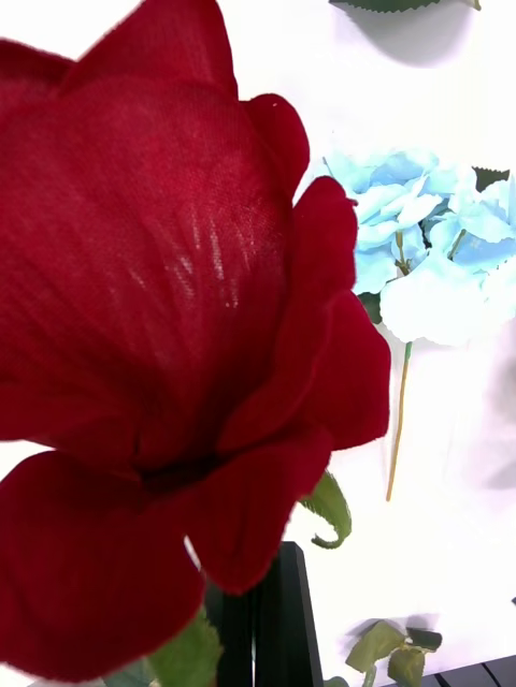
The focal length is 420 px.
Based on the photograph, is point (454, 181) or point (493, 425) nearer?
point (454, 181)

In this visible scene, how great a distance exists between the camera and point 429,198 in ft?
0.727

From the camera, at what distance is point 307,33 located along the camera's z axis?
273mm

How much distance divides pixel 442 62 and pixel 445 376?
0.241 meters

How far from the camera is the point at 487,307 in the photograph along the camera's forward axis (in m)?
0.245

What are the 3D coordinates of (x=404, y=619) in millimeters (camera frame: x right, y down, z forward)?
(147, 274, 412)

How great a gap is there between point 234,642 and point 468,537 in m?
0.417

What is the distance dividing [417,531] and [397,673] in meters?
0.148

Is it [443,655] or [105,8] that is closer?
[105,8]

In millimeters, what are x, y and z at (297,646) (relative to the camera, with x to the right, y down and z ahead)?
(8, 57, 78)

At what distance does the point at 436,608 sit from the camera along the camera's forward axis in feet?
1.380

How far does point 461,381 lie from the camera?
14.45 inches

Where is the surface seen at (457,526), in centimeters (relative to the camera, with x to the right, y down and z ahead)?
(19.4, 17.7, 40.3)

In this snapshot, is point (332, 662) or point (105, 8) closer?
point (105, 8)

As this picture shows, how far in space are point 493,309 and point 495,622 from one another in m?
0.397

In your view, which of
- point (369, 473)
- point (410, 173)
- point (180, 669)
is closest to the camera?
point (180, 669)

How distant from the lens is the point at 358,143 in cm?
29.8

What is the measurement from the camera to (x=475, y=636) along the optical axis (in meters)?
0.446

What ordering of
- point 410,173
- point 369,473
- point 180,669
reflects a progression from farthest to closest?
point 369,473 > point 410,173 > point 180,669

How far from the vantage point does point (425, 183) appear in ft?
0.743

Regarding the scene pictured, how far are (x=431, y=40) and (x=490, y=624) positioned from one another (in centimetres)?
55.6

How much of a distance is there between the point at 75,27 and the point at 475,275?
0.268 meters

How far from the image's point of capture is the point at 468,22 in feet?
0.986
